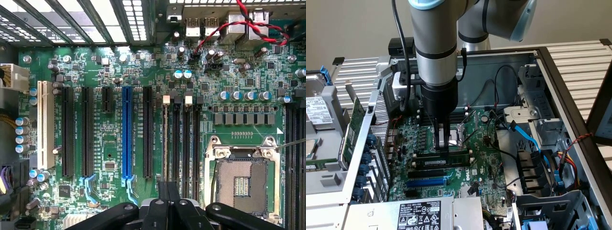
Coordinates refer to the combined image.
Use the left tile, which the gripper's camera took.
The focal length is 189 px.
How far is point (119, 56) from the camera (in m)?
0.194
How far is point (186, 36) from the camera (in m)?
0.178
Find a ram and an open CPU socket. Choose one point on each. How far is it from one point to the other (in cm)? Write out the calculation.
Ram: pixel (165, 139), depth ≈ 19.0 cm
Open CPU socket: pixel (239, 184), depth ≈ 19.0 cm
Offset across the image ≈ 8.8 cm
Depth offset = 19.0 − 19.0 = 0.0 cm
Distance = √(offset across the image² + depth offset²) = √(8.8² + 0.0²) = 8.8 cm
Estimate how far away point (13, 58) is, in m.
0.192
